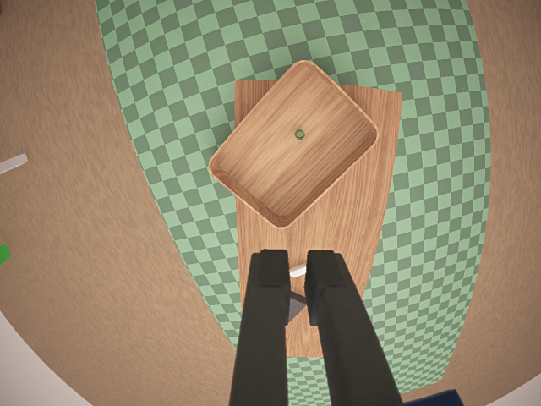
Prompt: What up/down adjustment of the end effector, in its own frame, centers it on the nut (m)? Format: JSON Use signs: + is up.
Response: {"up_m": 0.032}

Prompt: If the end effector should aim straight at the plug, what in-plane move is needed (m)? Format: JSON Use signs: + is right and up.
Response: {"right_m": 0.032, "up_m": -0.184}

Prompt: sideways and vertical correction to aim the gripper at the point at 428,162 (m)? Format: JSON Positive means right and up.
Response: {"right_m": 0.231, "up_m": 0.006}

Prompt: In a straight line, how far is the tray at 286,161 from the fingertips (m)? Format: JSON
Response: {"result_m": 0.275}

Prompt: how far to strafe and how far to raise or lower to aim at the point at 133,17
Report lengths in m. Format: JSON Count right and up as positive.
Response: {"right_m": -0.225, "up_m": 0.237}

Prompt: Tell me how far the end effector's fingertips are from the point at 304,30. Report lengths in m. Format: JSON
Response: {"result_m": 0.321}

Prompt: What left-right shift would put the TCP in line with the nut (m)? Format: JSON Use signs: + is right.
Response: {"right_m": 0.025}

